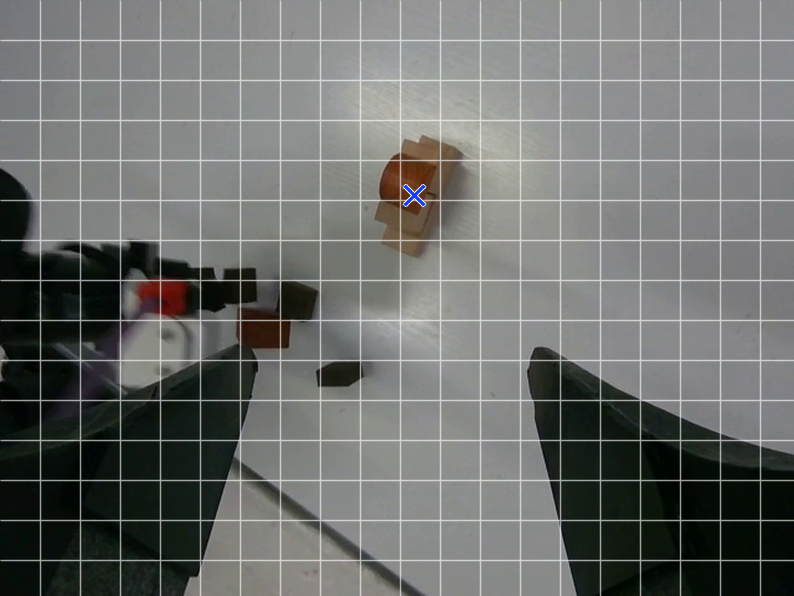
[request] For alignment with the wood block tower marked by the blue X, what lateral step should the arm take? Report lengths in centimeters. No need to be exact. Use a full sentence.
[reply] The off-center distance of the wood block tower marked by the blue X from the gripper centerline is 1cm to the right.
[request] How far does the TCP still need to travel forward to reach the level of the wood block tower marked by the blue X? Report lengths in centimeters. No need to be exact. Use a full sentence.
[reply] The wood block tower marked by the blue X lies ahead of the gripper tips, along the gripper axis, by 18cm.
